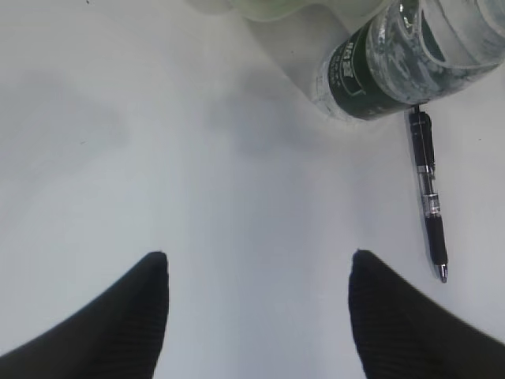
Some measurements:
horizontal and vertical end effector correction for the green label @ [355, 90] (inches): right: 2.4; up: 1.4
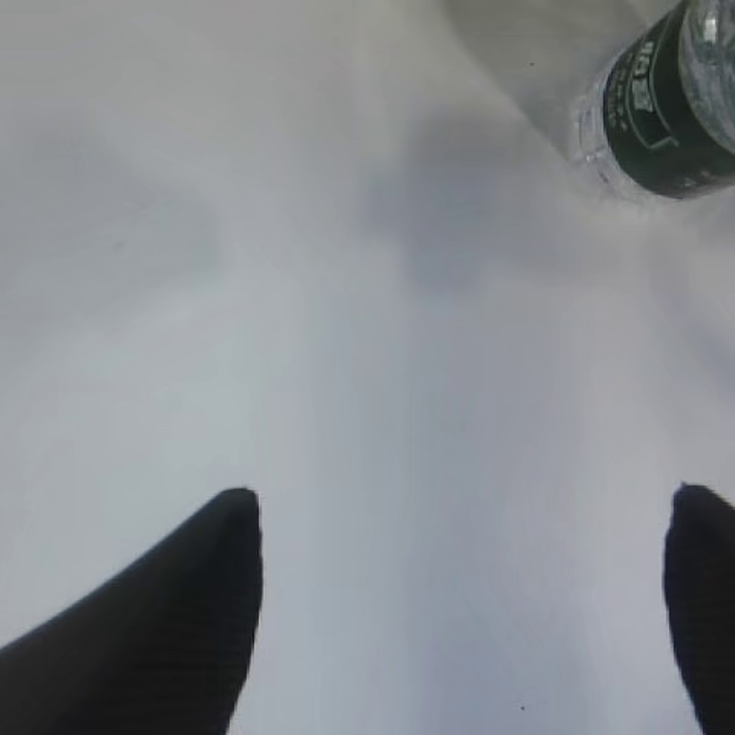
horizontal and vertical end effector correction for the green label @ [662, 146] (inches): right: 2.4; up: 1.8
